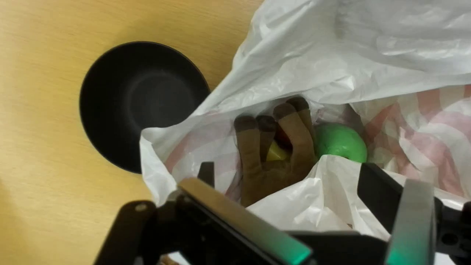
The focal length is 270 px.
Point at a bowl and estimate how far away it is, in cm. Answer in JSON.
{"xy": [105, 96], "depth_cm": 37.6}
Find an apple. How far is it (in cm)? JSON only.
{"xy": [340, 141], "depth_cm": 34.4}
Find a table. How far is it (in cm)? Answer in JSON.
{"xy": [37, 55], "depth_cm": 39.8}
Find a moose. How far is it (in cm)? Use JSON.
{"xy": [274, 174], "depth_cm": 34.0}
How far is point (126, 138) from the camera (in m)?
0.397
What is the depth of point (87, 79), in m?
0.345
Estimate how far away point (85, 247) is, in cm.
45.2
